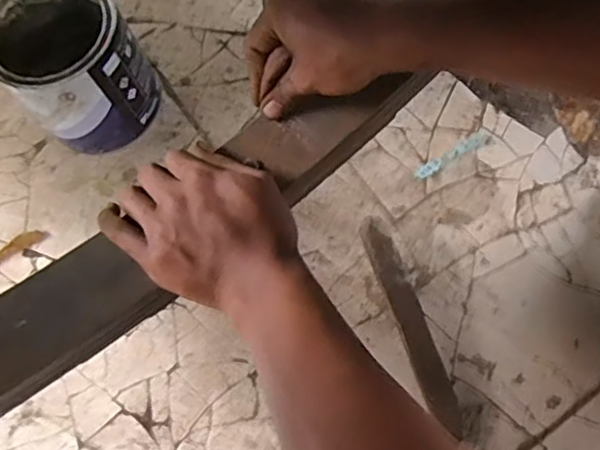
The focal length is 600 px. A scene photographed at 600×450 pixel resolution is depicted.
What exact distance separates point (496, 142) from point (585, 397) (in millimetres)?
301

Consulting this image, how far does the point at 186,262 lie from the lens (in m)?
0.403

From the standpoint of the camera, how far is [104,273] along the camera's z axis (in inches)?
16.61

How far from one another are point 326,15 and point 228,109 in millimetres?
395

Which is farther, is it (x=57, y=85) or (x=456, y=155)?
(x=456, y=155)

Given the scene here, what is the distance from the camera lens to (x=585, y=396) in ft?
1.953

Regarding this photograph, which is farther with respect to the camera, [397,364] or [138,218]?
[397,364]

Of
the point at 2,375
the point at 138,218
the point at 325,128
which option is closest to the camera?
the point at 2,375

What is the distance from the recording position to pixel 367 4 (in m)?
0.376

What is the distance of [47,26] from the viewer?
0.720 metres

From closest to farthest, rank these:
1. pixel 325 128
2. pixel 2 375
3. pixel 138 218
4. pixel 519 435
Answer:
pixel 2 375
pixel 138 218
pixel 325 128
pixel 519 435

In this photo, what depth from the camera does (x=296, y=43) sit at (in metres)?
0.396

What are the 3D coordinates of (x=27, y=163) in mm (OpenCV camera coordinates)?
(-331, -76, 744)

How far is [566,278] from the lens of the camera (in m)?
0.636

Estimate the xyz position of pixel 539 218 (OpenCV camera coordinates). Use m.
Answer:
(0.272, -0.007, 0.672)

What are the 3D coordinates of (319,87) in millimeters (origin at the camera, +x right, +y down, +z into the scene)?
(13, -93, 406)

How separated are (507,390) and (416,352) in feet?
0.358

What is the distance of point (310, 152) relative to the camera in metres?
0.452

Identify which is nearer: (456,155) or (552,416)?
(552,416)

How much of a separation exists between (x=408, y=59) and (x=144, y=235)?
207 mm

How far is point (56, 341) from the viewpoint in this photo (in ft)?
1.310

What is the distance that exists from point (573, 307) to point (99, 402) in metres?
0.515

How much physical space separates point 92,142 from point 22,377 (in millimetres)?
399
